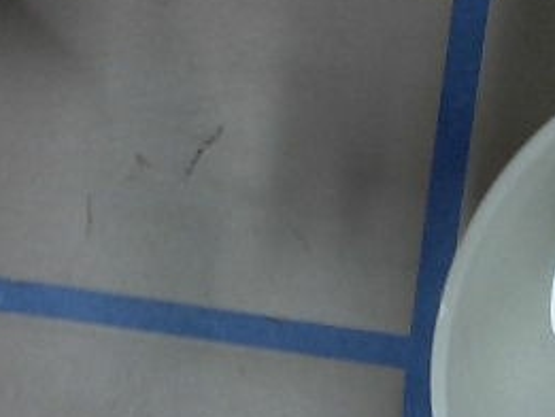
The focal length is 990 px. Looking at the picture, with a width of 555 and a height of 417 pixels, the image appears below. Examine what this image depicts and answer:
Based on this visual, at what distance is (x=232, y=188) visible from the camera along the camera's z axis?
26.3cm

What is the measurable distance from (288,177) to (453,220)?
0.04 meters

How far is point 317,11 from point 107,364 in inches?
4.37

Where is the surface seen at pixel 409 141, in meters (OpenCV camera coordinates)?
(0.034, -0.018, 0.256)

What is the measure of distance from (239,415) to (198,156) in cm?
7.2

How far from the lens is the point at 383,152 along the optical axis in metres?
0.26

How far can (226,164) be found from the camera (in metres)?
0.26

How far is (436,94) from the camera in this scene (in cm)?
25.3

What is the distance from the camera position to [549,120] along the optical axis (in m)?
0.25

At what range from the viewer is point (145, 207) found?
26.6 centimetres

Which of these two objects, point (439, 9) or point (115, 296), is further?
point (115, 296)

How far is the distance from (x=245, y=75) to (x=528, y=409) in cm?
11.5

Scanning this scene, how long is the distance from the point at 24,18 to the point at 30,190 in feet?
0.15

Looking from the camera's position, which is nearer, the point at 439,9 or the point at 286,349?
the point at 439,9

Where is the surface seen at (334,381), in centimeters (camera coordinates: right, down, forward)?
(1.6, 4.7, 27.0)

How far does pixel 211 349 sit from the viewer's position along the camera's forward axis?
27.2 centimetres

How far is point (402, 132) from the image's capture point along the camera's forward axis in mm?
256

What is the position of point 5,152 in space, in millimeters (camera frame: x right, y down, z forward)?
(-71, -15, 268)

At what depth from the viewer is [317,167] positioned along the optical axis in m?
0.26

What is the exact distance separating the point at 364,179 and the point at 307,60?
0.04m
